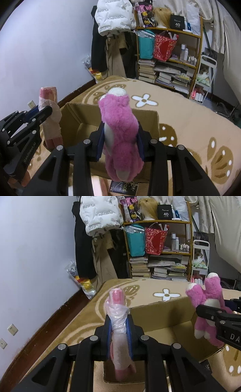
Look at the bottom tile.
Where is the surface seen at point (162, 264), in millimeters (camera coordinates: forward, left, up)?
(1023, -443, 304)

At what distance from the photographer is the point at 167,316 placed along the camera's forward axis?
0.24 metres

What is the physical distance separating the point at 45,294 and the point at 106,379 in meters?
1.04

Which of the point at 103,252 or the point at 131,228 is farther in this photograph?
the point at 103,252

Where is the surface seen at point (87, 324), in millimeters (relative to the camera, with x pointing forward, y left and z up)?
(357, 118, -112)

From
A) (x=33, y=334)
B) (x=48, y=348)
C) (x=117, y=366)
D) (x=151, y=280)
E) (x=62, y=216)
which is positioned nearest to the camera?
(x=117, y=366)

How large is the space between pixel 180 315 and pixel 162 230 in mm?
823

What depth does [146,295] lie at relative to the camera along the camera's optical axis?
432mm

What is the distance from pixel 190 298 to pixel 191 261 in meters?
1.01

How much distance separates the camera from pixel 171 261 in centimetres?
100.7

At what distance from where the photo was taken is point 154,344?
6.9cm

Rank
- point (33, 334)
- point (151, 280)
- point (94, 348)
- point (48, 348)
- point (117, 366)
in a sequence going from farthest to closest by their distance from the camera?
1. point (33, 334)
2. point (151, 280)
3. point (48, 348)
4. point (117, 366)
5. point (94, 348)

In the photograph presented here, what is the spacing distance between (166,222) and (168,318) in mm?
939

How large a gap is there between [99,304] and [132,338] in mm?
380

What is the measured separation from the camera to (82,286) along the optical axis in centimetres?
112.9

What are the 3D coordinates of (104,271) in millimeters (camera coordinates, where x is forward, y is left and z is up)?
(1119, 174, 242)

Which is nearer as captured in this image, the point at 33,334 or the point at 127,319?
the point at 127,319

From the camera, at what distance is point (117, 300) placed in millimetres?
115

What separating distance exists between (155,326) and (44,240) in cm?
111.6

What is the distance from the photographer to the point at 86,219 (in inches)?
24.01

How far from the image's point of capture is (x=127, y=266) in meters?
1.16

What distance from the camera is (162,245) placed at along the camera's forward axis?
2.797 ft

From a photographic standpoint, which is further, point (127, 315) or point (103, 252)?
point (103, 252)
